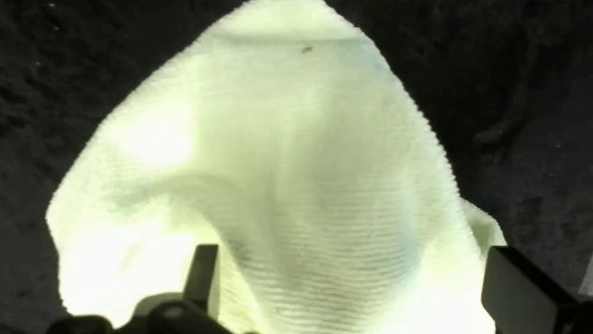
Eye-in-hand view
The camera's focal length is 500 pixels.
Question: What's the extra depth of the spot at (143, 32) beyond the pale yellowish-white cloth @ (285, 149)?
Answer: 2.9 centimetres

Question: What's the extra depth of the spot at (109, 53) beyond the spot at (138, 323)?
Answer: 9.1 centimetres

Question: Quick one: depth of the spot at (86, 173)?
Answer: 18.1 centimetres

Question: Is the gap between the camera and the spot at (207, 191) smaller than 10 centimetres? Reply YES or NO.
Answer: NO

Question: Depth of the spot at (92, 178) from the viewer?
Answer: 17.8 centimetres

